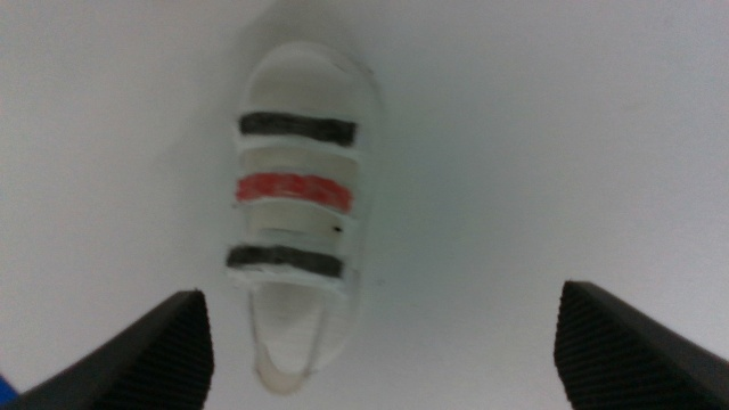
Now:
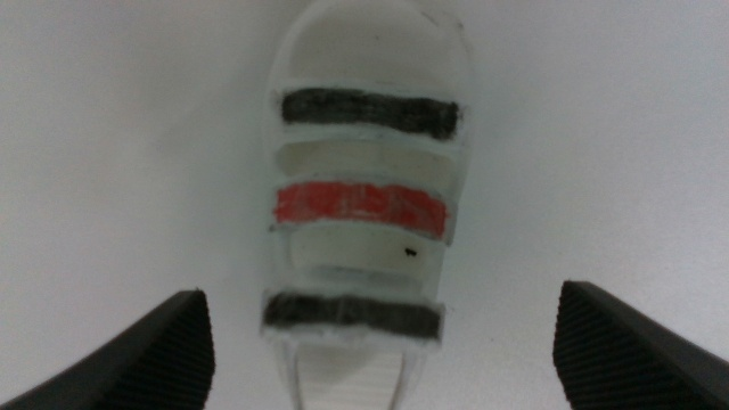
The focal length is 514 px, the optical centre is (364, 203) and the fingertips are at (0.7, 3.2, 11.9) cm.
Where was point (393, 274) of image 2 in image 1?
[311, 235]
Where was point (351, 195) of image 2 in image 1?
[282, 181]
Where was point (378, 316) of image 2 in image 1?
[298, 259]
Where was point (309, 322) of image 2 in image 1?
[254, 263]
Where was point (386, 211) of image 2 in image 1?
[306, 192]
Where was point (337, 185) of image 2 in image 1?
[274, 174]
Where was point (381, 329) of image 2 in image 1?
[300, 268]
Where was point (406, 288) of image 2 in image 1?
[320, 244]
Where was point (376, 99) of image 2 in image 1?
[300, 119]
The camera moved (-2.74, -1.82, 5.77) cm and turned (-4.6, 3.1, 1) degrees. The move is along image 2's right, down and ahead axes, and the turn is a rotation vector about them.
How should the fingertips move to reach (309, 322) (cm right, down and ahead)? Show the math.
In image 1: (254, 263)
Lens distortion: small
Corrected for the turn = (254, 263) rotated by (4.6, -3.1, -1) degrees = (226, 224)
Parallax in y = 224 - 322 = -98 px
Pixels from centre = 224 - 203 = 21 px
Depth = (focal length * move down - pixels from centre * move ahead) / parallax = (514 * (-1.82) - 21 * 5.77) / (-98) = (-935.48 - 121.17) / (-98) = -1056.65 / (-98) = 10.8 cm
Right of the camera = (x - centre x) * depth / focal length = (309 - 364) * 10.8 / 514 = -1.2 cm
Down from the camera = (y - centre y) * depth / focal length = (322 - 203) * 10.8 / 514 = 2.5 cm
From the fingertips = (right, down, depth) - fingertips = (-1.2, 2.5, 10.8) - (0.7, 3.2, 11.9) = (-1.9, -0.7, -1.1) cm
Between the fingers? yes
